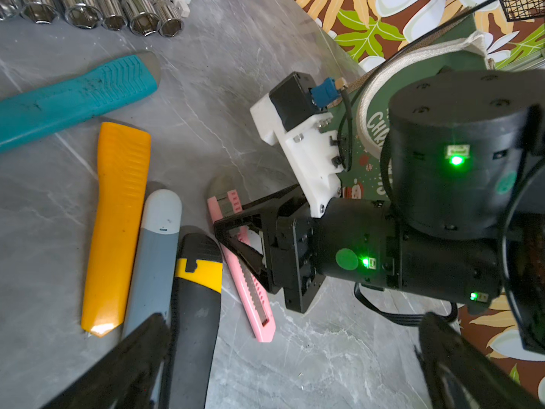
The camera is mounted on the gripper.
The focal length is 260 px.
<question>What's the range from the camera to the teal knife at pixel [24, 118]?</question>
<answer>The camera is separated from the teal knife at pixel [24, 118] by 162 millimeters.</answer>
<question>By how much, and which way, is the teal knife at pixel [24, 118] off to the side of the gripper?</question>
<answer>In the left-right direction, the teal knife at pixel [24, 118] is displaced from the claw by 170 millimeters left.</answer>
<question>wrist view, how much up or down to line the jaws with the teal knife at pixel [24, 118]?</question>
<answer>In the gripper's frame, the teal knife at pixel [24, 118] sits relative to its pointing line, up or down, at 50 millimeters up.</answer>
